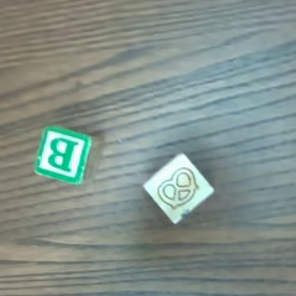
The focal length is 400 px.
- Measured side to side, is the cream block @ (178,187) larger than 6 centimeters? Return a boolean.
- False
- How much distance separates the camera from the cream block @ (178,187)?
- Approx. 228 millimeters.
